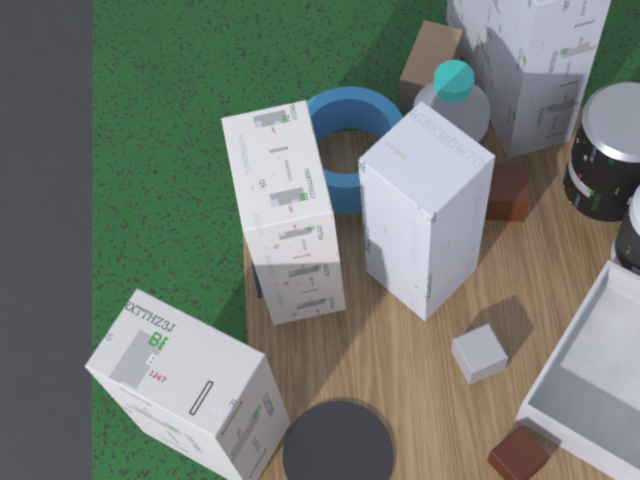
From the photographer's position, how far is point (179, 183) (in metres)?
0.89

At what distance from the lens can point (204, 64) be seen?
950 millimetres

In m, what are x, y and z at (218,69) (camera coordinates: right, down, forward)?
(-0.097, -0.164, 0.946)

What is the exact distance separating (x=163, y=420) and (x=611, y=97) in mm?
421

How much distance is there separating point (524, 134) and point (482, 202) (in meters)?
0.16

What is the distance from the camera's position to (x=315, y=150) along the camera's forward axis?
0.69 m

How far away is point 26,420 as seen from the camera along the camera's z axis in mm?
1630

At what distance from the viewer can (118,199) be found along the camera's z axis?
891mm

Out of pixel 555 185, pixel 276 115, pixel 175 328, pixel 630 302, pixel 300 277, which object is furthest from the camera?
pixel 555 185

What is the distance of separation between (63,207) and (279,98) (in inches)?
38.60

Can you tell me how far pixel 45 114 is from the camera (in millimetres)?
1897

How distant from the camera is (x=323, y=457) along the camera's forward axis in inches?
30.33

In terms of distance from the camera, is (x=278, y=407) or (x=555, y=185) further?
(x=555, y=185)

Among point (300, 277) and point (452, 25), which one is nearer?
point (300, 277)

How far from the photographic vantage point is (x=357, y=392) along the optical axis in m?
0.80

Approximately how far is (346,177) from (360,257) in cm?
7.2

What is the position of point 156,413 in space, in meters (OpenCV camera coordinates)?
(-0.110, 0.116, 0.661)
